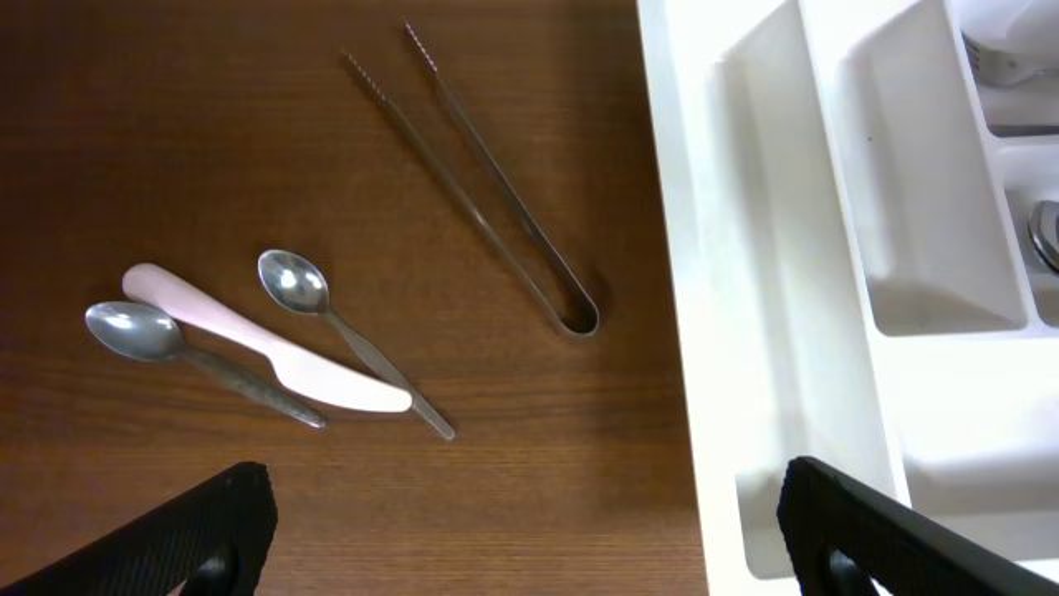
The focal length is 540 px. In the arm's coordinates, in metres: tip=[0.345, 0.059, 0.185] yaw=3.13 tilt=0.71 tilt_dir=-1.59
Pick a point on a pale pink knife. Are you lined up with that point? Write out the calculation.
Pale pink knife: at (258, 338)
Spot straight below the gripper: (524, 455)
Gap right in the picture ≈ -0.145 m
Gap up in the picture ≈ 0.059 m
Picture right, in the arm's axes = (cos(yaw), sin(yaw)) = (cos(3.13), sin(3.13)) = (-1.000, 0.012)
Picture up, in the arm's axes = (-sin(yaw), cos(yaw)) = (-0.012, -1.000)
Move = gap right × picture right + gap up × picture up = -0.145 × (-1.000, 0.012) + 0.059 × (-0.012, -1.000) = (0.144, -0.061) m
New position = tip + move = (0.345, 0.059) + (0.144, -0.061) = (0.489, -0.002) m
Length of the move = √(0.144² + (-0.061)²) = 0.156 m
Lined up (within 0.02 m)? 0.156 ≥ 0.02, so no
